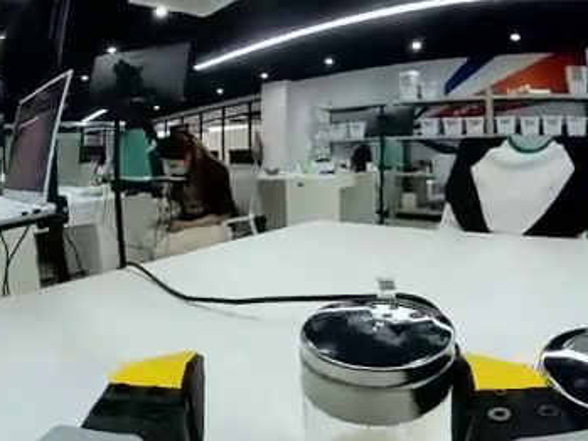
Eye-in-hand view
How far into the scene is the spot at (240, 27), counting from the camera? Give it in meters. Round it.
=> 4.18 m
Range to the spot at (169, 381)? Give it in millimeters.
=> 87 mm
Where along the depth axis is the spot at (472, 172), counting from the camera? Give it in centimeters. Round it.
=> 94 cm
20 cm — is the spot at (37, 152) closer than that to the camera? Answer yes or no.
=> no
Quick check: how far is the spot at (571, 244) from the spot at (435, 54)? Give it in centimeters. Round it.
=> 506 cm
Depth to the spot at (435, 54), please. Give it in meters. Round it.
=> 4.68 m
